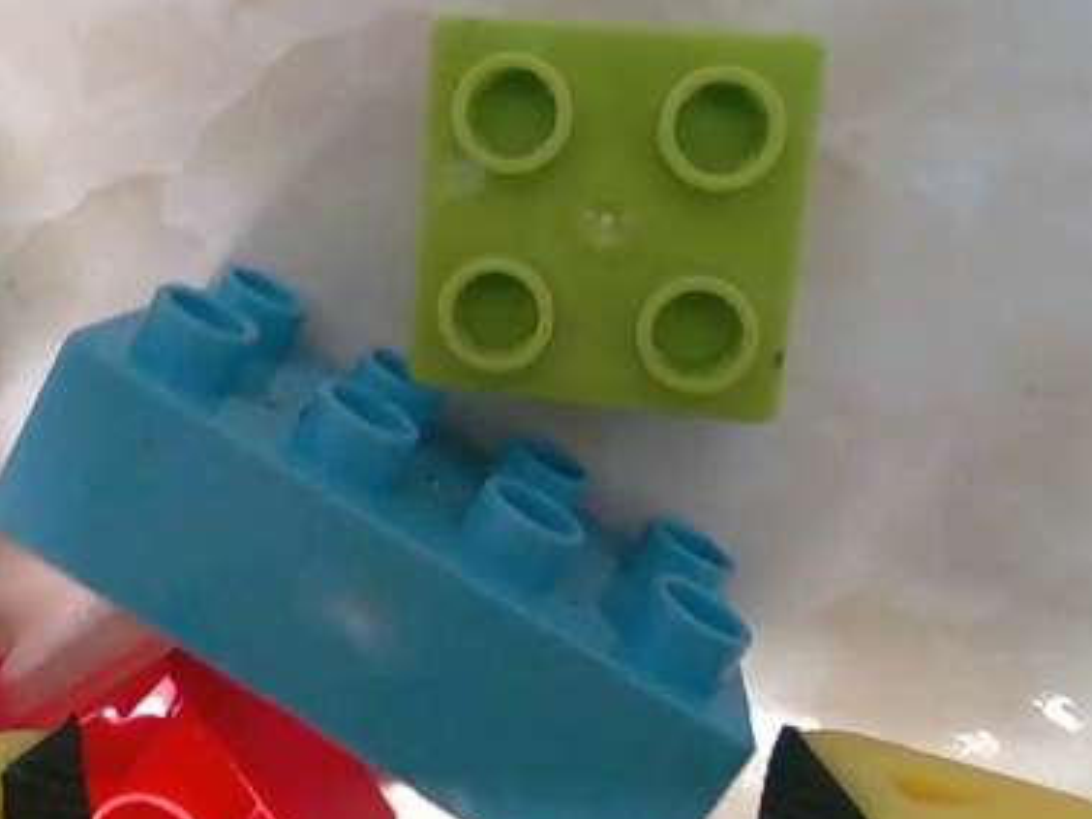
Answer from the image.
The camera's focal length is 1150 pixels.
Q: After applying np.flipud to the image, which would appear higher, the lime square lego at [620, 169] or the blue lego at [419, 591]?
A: The blue lego.
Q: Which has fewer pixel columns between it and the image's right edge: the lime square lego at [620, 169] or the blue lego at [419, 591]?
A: The lime square lego.
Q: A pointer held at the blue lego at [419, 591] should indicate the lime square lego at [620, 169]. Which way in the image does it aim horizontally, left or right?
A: Right.
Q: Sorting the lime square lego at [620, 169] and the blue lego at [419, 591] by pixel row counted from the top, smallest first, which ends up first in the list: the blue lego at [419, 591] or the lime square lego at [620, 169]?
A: The lime square lego.
